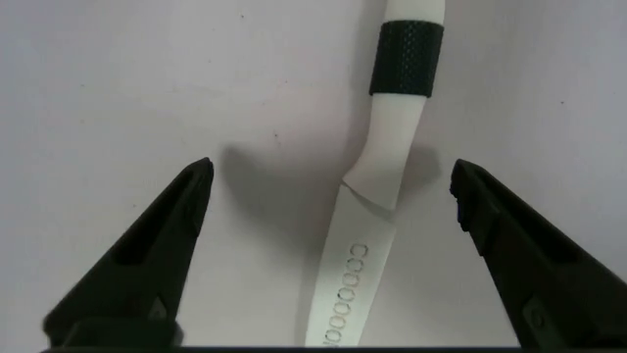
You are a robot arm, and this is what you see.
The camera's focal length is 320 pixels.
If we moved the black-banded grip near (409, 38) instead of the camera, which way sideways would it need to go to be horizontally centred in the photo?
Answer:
left
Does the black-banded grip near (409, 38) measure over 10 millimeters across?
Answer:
Yes.
